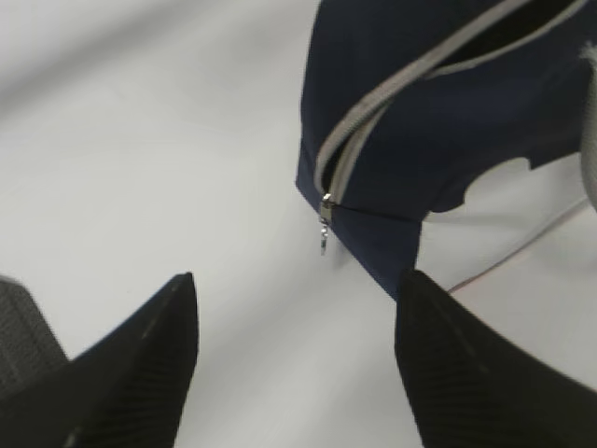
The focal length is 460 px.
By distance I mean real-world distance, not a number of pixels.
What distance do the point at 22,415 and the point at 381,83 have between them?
0.167m

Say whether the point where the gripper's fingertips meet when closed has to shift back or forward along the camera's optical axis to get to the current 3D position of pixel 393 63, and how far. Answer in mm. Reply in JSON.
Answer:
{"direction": "forward", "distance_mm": 66}

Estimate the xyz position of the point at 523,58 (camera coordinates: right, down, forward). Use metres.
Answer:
(0.088, -0.059, 0.183)

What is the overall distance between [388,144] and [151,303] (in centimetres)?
14.1

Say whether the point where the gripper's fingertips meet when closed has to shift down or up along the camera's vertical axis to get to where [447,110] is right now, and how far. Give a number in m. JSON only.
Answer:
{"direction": "up", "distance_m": 0.066}

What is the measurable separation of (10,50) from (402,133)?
0.509 metres

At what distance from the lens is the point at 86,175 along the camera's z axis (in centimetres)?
41.8

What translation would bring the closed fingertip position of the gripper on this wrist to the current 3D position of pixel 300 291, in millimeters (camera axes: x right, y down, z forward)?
(1, 38, 223)

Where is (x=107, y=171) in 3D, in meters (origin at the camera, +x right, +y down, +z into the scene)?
(-0.176, -0.033, 0.419)

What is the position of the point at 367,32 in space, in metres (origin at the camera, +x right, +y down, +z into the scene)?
(0.028, -0.072, 0.190)

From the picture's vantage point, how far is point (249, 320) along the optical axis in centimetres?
33.5

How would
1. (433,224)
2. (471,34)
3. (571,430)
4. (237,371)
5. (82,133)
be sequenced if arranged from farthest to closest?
(82,133) → (237,371) → (433,224) → (471,34) → (571,430)

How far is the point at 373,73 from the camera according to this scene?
0.191 metres

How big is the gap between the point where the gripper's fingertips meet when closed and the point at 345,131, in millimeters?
111

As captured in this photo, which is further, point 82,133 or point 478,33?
point 82,133

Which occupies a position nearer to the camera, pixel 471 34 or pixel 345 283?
pixel 471 34

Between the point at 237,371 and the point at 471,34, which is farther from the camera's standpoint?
the point at 237,371

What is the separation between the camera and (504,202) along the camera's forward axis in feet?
0.880

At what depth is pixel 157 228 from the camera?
1.259ft

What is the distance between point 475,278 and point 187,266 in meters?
0.220

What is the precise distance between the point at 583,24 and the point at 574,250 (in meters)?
0.214

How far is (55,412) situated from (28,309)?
0.335 m

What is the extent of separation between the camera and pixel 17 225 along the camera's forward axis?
394 mm

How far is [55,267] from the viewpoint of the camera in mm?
369

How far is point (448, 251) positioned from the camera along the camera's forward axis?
0.960 feet

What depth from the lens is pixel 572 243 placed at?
0.349 meters

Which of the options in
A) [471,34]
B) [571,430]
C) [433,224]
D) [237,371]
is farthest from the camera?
[237,371]
